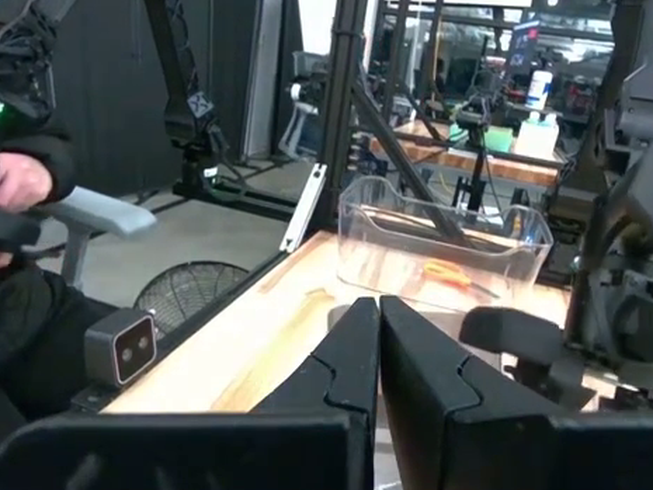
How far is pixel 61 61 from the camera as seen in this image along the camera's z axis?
8.229 feet

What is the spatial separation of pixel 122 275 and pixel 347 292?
1938 mm

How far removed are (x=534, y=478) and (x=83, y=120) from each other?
3123mm

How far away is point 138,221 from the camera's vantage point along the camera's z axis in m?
0.570

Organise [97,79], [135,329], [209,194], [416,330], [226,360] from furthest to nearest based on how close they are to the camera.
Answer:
[97,79] > [209,194] > [226,360] > [135,329] > [416,330]

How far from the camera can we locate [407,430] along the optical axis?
0.079 m

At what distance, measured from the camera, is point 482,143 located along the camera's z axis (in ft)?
5.460

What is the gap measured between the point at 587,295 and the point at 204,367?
303mm

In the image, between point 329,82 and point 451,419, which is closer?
point 451,419

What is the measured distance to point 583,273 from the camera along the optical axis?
29.5 cm

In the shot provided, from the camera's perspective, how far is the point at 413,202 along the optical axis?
2.009 ft

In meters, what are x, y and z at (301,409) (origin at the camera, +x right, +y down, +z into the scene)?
(-0.003, 0.021, 0.059)

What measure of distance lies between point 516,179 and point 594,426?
1731 millimetres

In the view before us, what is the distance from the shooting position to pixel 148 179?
3.224m

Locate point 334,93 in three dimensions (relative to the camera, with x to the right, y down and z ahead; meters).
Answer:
(0.013, -0.221, 0.666)

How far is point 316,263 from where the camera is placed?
0.628m

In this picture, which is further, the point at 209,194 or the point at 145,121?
the point at 145,121

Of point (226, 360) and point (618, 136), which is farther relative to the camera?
point (226, 360)

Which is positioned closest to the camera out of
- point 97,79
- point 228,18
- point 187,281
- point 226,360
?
point 226,360

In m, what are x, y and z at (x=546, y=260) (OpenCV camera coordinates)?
(0.317, 0.022, 0.644)

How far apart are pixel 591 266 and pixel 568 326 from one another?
4.2cm

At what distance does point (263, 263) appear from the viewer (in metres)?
0.606
